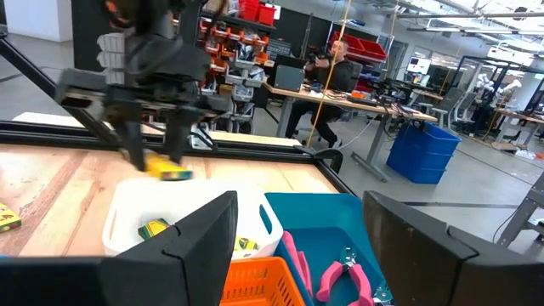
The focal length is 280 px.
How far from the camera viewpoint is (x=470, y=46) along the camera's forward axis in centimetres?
501.7

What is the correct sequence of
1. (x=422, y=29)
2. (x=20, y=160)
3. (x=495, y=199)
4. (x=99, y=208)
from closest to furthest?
(x=99, y=208)
(x=20, y=160)
(x=495, y=199)
(x=422, y=29)

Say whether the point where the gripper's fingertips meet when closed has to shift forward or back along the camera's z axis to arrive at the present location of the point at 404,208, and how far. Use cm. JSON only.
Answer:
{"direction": "back", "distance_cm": 2.3}

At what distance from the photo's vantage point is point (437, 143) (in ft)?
9.486

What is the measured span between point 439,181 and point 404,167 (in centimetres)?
49.8

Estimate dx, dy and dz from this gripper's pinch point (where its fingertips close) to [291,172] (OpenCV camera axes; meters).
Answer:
(0.035, 0.025, 0.580)

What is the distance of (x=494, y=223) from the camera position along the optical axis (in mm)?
2593

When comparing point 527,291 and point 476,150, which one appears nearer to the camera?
point 527,291

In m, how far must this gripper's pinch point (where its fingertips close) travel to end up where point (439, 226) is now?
0.050

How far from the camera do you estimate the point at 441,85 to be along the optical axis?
4.937 metres

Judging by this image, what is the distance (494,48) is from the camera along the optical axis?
4.950 m

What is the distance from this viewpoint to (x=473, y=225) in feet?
8.106

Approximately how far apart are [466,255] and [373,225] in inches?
1.48

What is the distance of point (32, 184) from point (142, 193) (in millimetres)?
211

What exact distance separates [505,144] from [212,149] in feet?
20.961

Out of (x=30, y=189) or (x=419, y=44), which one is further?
(x=419, y=44)

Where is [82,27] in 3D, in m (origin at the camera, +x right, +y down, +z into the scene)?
(-2.318, -1.545, 3.309)

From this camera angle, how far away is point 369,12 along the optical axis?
4.823 meters

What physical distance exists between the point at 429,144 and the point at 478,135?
10.779 feet

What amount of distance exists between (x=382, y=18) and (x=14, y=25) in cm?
565.4

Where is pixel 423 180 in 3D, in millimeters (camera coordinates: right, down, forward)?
(1715, 294, 3110)

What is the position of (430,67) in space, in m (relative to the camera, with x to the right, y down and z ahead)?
(2.832, -1.564, 4.902)

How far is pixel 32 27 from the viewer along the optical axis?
3789 millimetres

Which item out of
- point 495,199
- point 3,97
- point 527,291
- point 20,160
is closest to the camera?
point 527,291

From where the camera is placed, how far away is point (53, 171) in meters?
0.473

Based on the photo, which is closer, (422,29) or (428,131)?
(428,131)

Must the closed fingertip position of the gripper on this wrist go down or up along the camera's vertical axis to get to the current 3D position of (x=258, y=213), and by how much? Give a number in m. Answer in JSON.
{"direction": "down", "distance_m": 0.068}
